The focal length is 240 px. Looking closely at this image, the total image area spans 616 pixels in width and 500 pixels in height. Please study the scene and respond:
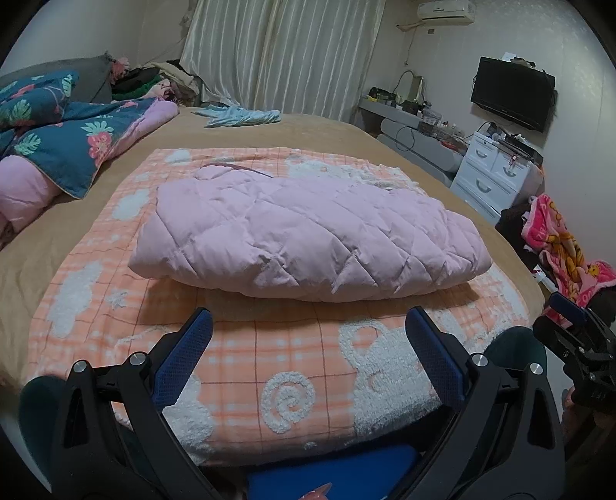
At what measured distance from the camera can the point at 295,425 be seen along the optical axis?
0.21 meters

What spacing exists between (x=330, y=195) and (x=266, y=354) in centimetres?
25.1

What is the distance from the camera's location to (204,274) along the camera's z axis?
0.23 metres

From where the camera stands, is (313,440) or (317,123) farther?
(317,123)

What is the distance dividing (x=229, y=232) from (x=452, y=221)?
15.60 inches

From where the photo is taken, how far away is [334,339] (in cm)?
28.6

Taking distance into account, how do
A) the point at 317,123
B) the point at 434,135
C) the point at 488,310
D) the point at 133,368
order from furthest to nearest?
the point at 434,135
the point at 317,123
the point at 488,310
the point at 133,368

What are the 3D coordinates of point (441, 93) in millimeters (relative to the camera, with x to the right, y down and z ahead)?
(1393, -1582, 1810)

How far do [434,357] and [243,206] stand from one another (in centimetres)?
27.4

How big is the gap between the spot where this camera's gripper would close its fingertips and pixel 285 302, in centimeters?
18.7

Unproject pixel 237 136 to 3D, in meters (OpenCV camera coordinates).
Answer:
(-0.305, -0.473, 0.923)

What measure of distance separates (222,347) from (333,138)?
3.786ft

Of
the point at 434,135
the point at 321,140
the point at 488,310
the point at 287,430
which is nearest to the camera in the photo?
the point at 287,430

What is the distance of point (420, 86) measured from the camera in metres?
2.05

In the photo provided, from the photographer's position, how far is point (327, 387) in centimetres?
24.4

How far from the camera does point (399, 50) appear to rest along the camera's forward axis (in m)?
2.19

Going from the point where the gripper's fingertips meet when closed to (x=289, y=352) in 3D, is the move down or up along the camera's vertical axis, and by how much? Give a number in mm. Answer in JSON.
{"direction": "down", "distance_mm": 93}

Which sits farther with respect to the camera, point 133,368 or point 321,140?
point 321,140

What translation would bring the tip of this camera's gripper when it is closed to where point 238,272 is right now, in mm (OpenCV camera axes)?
(-70, -7, 103)

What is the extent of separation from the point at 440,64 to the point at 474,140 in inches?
51.33

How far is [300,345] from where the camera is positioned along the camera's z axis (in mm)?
271

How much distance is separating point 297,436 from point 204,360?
140mm

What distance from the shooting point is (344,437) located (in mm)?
227

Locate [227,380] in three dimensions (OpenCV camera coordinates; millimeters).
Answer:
(-89, 151, 221)

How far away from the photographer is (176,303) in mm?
270

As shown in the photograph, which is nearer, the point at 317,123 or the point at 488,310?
the point at 488,310

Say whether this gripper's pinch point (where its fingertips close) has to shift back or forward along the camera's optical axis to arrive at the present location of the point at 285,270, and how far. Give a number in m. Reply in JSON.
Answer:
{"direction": "forward", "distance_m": 0.125}
